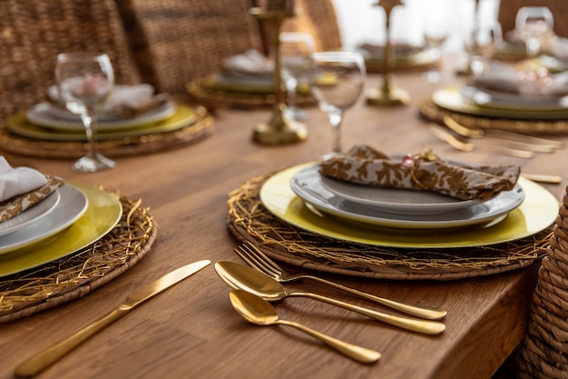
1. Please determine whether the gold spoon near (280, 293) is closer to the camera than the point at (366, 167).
Yes
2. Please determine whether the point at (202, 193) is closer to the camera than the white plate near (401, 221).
No
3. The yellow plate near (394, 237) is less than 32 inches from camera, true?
No
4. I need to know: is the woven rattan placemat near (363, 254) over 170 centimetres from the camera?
No
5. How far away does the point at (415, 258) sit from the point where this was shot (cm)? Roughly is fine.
~103 centimetres
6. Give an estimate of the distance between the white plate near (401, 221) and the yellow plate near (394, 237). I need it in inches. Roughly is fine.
~1 inch
